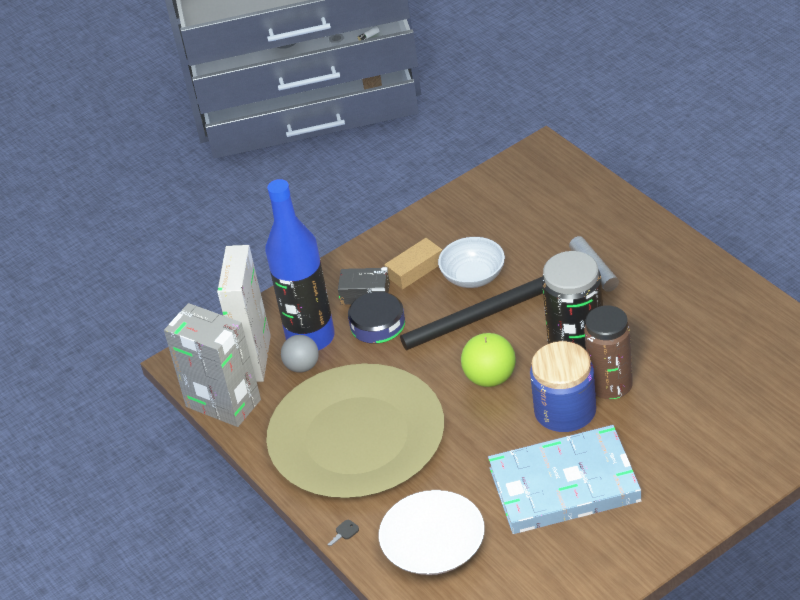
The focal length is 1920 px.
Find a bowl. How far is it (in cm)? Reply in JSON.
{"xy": [431, 532], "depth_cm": 263.2}
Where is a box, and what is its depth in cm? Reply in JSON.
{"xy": [245, 303], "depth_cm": 277.8}
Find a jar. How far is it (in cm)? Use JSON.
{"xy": [563, 387], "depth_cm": 267.3}
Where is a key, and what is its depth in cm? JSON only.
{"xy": [345, 531], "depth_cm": 265.2}
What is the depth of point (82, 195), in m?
4.358
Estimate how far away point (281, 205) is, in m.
2.743
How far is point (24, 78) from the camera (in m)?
4.711
